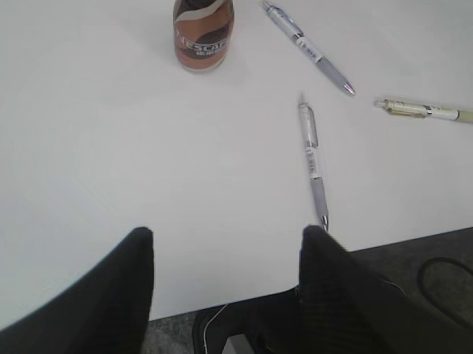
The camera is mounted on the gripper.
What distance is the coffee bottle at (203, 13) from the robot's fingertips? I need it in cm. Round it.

25 centimeters

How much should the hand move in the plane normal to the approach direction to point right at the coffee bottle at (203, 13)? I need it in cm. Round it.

2 centimeters left, then 6 centimeters up

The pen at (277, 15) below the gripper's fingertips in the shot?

no

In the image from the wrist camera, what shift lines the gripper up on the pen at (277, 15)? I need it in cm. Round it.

6 centimeters right, then 6 centimeters up

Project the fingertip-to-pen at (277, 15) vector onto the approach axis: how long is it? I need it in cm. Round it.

37 centimeters

